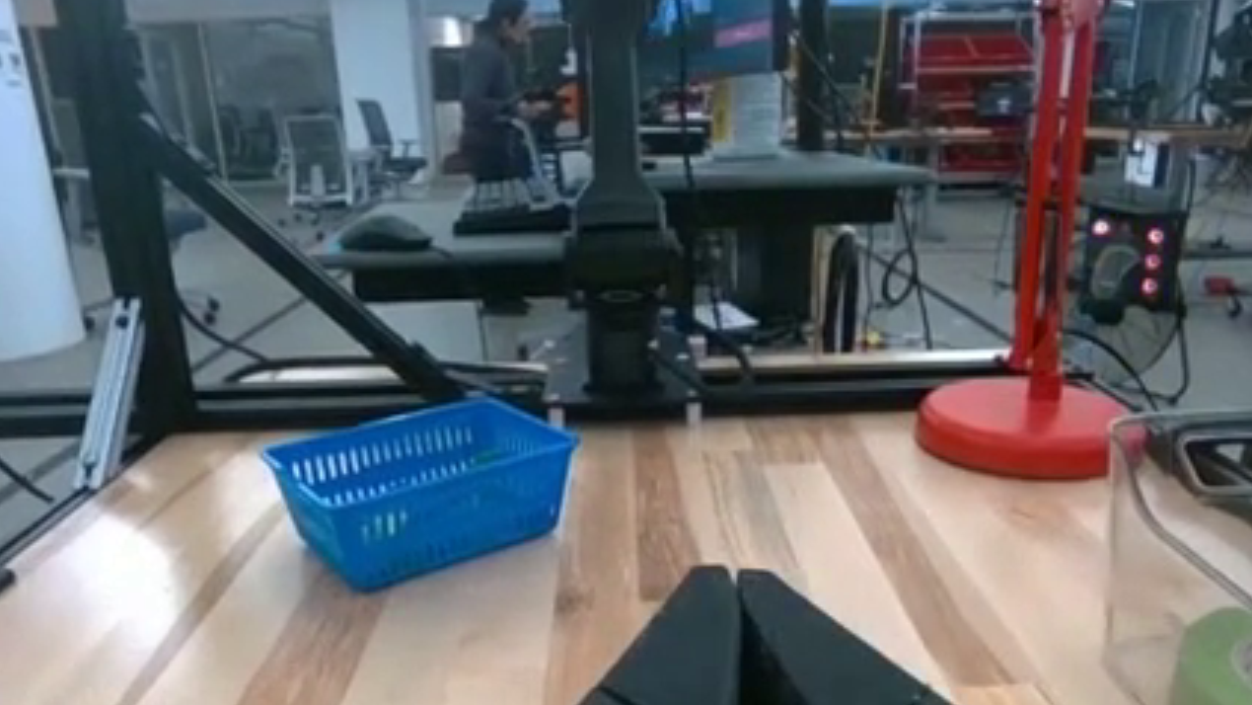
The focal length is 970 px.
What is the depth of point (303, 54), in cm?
417.4
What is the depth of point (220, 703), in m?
0.414
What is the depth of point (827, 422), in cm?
74.5
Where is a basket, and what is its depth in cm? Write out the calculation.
Location: (427, 487)
Edges: (298, 523), (568, 458)
Apparent size = sqrt((568 - 298)^2 + (523 - 458)^2) = 278 px
Actual size: about 15.2 cm
Depth = focal length * actual size / apparent size = 970 * 15.2 / 278 = 53.0 cm
